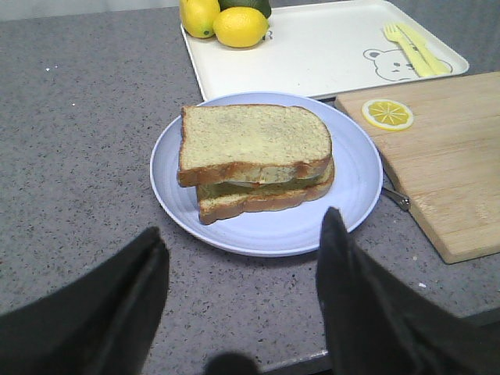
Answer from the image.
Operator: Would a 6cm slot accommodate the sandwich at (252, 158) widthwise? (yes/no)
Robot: No
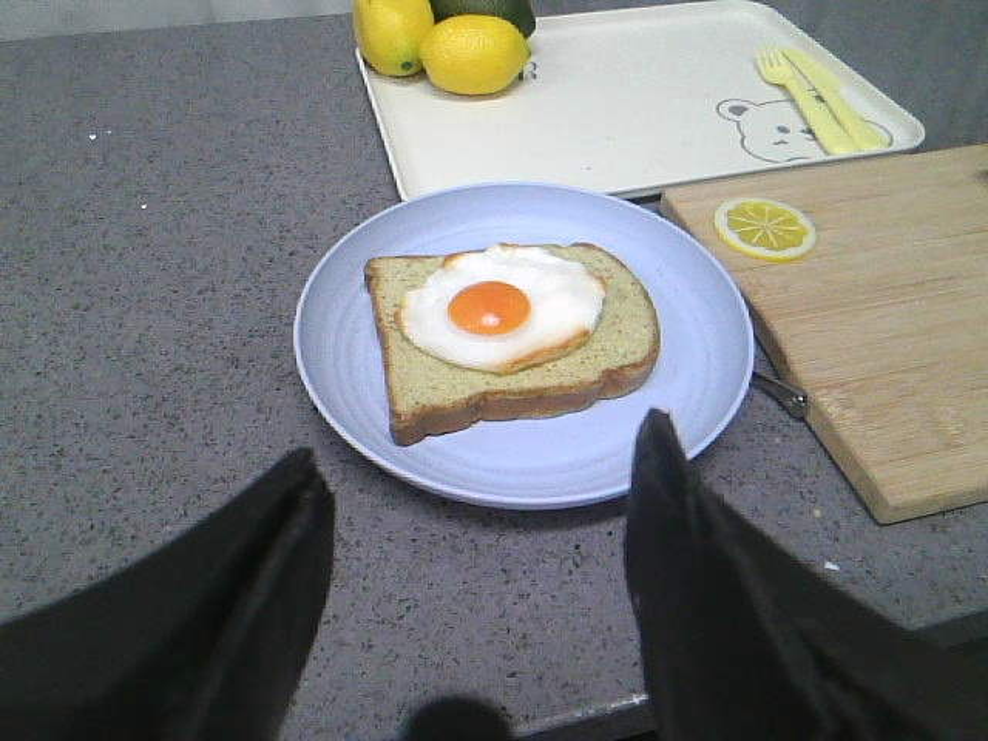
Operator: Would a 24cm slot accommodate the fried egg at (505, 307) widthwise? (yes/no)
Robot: Yes
